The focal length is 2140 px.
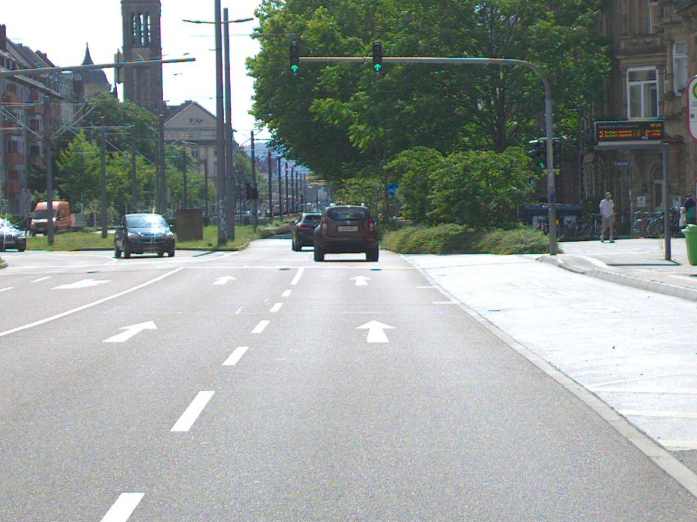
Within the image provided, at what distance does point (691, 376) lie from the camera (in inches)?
708

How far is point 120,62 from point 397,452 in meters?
46.3

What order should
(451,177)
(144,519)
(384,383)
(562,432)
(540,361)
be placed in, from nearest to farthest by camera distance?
(144,519) < (562,432) < (384,383) < (540,361) < (451,177)

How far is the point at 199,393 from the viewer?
17010mm

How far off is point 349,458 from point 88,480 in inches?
70.8

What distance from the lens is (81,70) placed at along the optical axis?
192 ft

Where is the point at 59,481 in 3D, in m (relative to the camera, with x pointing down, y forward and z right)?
(1.20, 11.82, -1.59)

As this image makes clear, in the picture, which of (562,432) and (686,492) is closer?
(686,492)

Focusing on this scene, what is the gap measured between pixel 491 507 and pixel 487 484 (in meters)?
0.86

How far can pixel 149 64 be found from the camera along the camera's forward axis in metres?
58.4

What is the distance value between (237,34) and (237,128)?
3487 mm

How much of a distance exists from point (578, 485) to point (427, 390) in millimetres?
5795

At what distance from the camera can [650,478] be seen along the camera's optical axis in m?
11.8

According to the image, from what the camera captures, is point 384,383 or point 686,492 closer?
point 686,492

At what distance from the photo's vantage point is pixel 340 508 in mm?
10705

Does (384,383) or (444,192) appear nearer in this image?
(384,383)

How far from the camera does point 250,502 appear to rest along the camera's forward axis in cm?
1096

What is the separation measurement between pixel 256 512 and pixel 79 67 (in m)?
48.7

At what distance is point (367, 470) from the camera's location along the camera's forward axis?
40.1ft

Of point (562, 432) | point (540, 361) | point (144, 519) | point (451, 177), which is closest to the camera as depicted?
point (144, 519)

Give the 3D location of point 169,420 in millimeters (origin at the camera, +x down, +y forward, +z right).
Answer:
(1106, 14957, -1243)

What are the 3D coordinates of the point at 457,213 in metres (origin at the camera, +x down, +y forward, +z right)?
(-1.73, 77.65, 3.96)

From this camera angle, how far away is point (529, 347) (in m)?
23.1
